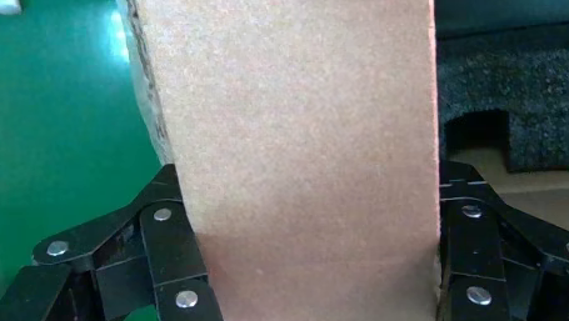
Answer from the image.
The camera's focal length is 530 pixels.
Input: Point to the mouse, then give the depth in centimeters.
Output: The camera can't see the mouse from here.
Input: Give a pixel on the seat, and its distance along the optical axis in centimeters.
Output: I'd need a view that shows the seat, and this one doesn't.
Input: Locate the small cardboard box and estimate the distance from the camera (centimeters).
Output: (297,75), 10 cm
